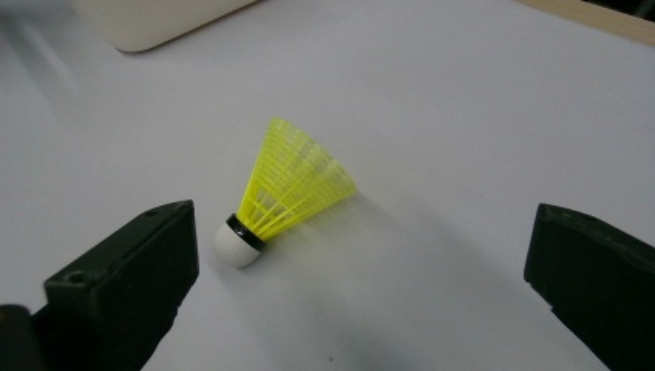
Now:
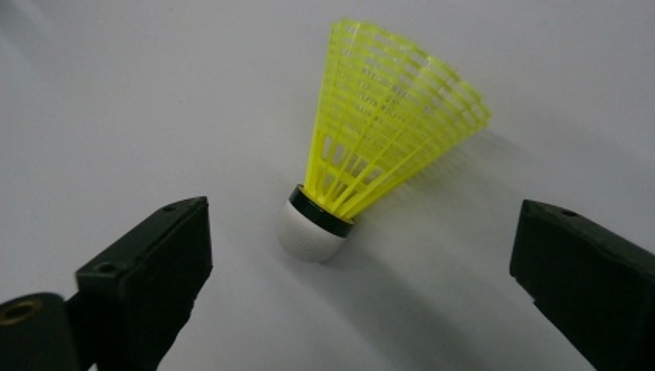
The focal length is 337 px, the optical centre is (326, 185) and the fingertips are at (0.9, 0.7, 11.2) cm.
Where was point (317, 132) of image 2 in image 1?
[251, 179]
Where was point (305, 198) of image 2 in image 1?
[236, 220]
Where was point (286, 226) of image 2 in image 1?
[221, 239]
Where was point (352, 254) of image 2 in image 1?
[264, 266]
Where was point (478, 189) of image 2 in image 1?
[357, 234]
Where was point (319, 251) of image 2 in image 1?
[241, 258]
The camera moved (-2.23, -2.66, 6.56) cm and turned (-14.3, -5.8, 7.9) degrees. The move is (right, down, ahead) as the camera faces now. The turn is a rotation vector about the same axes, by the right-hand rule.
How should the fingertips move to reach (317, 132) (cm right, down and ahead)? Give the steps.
In image 1: (251, 179)
Lens distortion: small
Corrected for the turn = (251, 179) rotated by (14.3, 5.8, -7.9) degrees = (278, 102)
Parallax in x = 278 - 317 = -39 px
Pixels from centre = 278 - 326 = -48 px
Depth = (focal length × move right - pixels from centre × move ahead) / parallax = (337 × (-2.23) - (-48) × 6.56) / (-39) = (-751.51 - (-314.88)) / (-39) = -436.63 / (-39) = 11.2 cm
Right of the camera = (x - centre x) × depth / focal length = (317 - 326) × 11.2 / 337 = -0.3 cm
Down from the camera = (y - centre y) × depth / focal length = (132 - 185) × 11.2 / 337 = -1.8 cm
From the fingertips = (right, down, depth) - fingertips = (-0.3, -1.8, 11.2) - (0.9, 0.7, 11.2) = (-1.2, -2.5, 0.0) cm
Would the fingertips close on that exact spot? no
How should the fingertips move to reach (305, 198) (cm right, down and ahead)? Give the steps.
In image 1: (236, 220)
Lens distortion: small
Corrected for the turn = (236, 220) rotated by (14.3, 5.8, -7.9) degrees = (271, 145)
Parallax in y = 145 - 198 = -53 px
Pixels from centre = 145 - 185 = -40 px
Depth = (focal length × move down - pixels from centre × move ahead) / parallax = (337 × (-2.66) - (-40) × 6.56) / (-53) = (-896.42 - (-262.4)) / (-53) = -634.02 / (-53) = 12.0 cm
Right of the camera = (x - centre x) × depth / focal length = (305 - 326) × 12.0 / 337 = -0.7 cm
Down from the camera = (y - centre y) × depth / focal length = (198 - 185) × 12.0 / 337 = 0.5 cm
From the fingertips = (right, down, depth) - fingertips = (-0.7, 0.5, 12.0) - (0.9, 0.7, 11.2) = (-1.6, -0.2, 0.8) cm
Would the fingertips close on that exact spot? maybe
